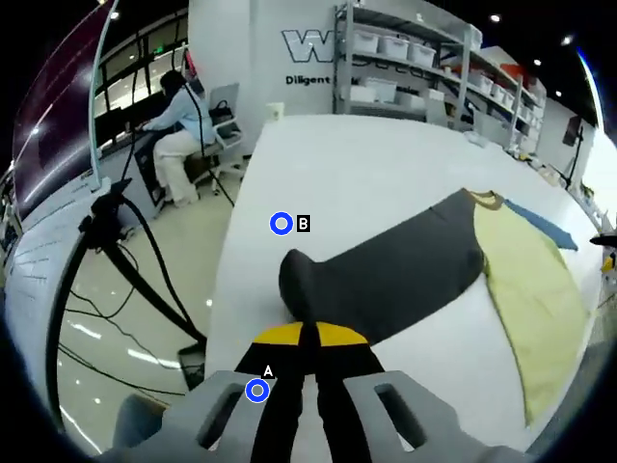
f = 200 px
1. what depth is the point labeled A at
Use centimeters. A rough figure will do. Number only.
5
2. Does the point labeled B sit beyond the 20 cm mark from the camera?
yes
